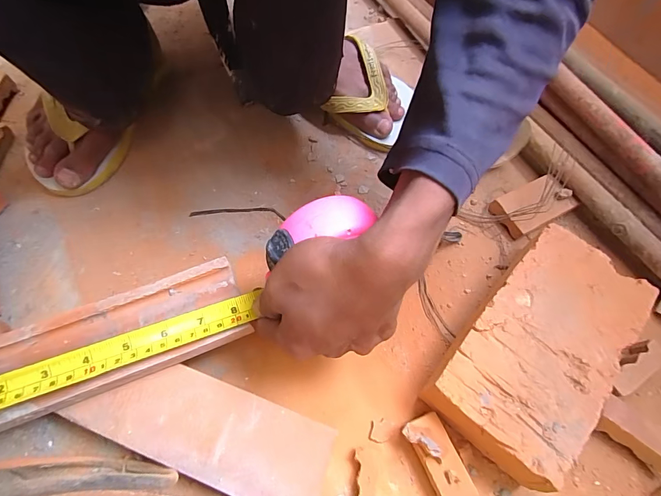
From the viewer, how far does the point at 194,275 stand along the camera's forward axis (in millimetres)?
286

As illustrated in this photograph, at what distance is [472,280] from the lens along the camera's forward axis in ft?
1.169

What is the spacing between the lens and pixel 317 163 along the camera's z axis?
0.413 meters

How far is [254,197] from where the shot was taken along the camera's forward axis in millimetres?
390

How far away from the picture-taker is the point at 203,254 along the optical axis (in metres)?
0.359

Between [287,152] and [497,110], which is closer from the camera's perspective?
[497,110]

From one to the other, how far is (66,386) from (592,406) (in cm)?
35.9

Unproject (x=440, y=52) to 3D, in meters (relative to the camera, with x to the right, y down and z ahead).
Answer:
(0.061, -0.108, 0.204)

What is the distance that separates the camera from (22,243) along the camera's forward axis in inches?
14.03

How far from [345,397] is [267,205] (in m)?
0.203

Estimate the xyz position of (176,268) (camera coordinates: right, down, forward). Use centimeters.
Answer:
(-14.8, 2.0, 35.3)

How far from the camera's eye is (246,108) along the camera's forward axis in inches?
17.43

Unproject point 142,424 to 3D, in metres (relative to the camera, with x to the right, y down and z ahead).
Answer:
(-0.130, 0.122, 0.254)

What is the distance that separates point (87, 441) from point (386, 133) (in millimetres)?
397

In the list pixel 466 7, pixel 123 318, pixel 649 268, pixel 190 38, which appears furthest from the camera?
pixel 190 38

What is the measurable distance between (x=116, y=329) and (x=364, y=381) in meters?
0.197

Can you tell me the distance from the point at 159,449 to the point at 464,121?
27.7cm

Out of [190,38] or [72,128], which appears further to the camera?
[190,38]

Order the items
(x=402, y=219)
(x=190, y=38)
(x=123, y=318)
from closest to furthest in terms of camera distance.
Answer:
1. (x=402, y=219)
2. (x=123, y=318)
3. (x=190, y=38)

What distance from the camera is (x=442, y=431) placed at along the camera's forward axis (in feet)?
0.910

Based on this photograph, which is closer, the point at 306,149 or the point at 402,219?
the point at 402,219

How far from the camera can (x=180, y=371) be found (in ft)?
0.897

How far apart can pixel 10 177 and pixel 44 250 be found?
10.4 cm
